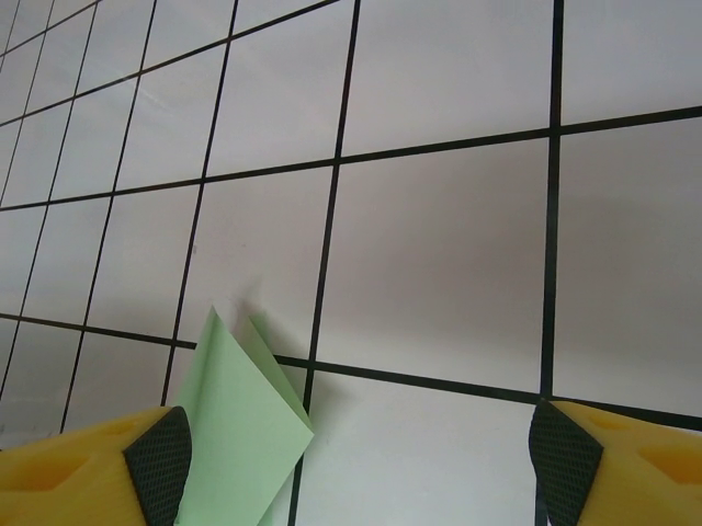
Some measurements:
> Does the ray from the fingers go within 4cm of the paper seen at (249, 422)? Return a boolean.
False
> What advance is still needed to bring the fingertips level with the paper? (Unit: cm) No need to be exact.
8cm
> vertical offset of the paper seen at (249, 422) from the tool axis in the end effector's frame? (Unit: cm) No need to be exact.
8cm down
